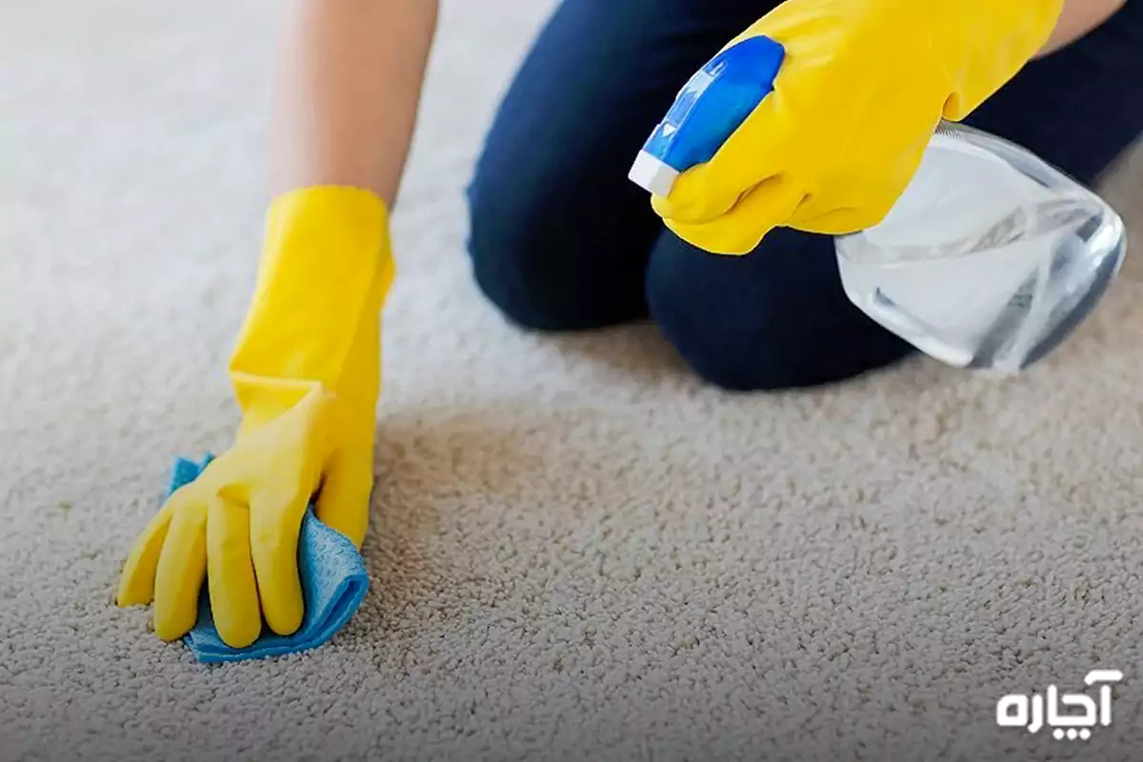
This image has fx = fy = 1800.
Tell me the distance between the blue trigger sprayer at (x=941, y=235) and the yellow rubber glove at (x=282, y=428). About 39 cm.
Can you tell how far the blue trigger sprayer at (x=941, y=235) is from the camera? About 103 cm.
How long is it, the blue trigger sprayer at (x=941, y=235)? About 27 cm.
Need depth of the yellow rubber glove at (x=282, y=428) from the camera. About 96 cm.
